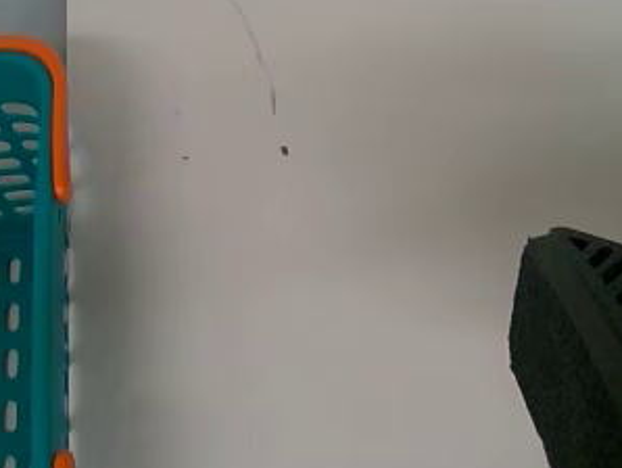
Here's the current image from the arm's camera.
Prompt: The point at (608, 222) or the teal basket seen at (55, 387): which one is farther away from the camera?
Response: the point at (608, 222)

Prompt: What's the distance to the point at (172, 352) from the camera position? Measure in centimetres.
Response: approximately 42.4 centimetres

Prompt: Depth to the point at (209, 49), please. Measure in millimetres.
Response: approximately 506 millimetres

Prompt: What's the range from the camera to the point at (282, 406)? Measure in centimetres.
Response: approximately 40.8 centimetres

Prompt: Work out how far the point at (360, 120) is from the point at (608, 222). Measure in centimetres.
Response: approximately 14.8 centimetres

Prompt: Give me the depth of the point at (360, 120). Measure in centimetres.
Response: approximately 47.8 centimetres

